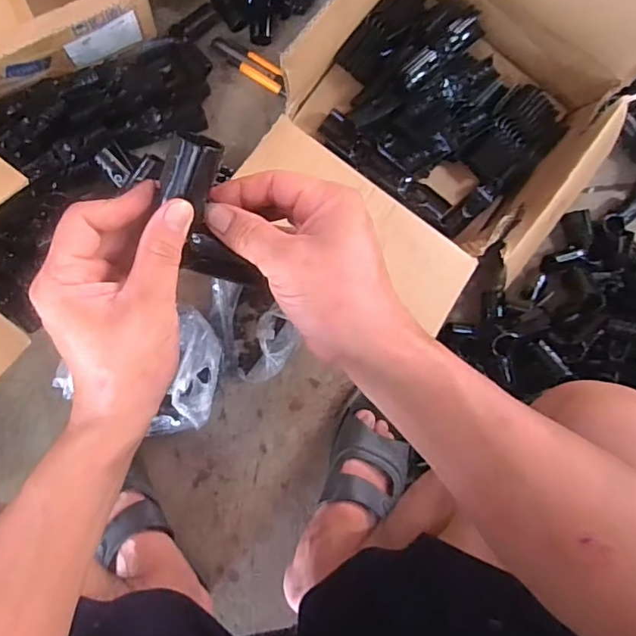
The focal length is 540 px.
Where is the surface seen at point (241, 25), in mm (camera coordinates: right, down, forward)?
(-116, -432, 755)

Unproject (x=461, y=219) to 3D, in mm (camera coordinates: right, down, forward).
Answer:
(188, -137, 759)

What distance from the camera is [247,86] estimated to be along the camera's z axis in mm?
763

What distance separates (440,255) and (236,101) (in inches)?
14.48

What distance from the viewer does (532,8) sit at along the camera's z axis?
27.99 inches

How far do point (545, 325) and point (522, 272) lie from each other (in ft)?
0.34

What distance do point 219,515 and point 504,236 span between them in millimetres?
519

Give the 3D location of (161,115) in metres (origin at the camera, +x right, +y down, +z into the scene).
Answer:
(-0.220, -0.282, 0.705)

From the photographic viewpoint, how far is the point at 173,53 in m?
0.71

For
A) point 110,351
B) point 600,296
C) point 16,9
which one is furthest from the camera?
point 600,296

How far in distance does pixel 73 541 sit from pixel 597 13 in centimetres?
78.7

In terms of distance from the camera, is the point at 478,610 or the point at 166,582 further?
the point at 166,582

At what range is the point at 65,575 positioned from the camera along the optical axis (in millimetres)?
301

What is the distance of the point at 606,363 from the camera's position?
727mm

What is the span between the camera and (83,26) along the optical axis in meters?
0.60

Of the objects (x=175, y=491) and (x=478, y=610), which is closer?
(x=478, y=610)

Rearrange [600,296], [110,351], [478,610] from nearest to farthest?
[110,351], [478,610], [600,296]

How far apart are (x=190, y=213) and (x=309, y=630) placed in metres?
0.39

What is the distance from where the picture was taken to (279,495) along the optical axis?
0.76 m

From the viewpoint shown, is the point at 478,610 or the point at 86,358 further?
the point at 478,610

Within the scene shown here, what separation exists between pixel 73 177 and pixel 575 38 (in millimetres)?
680

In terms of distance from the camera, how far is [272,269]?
11.67 inches

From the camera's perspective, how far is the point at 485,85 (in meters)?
0.74
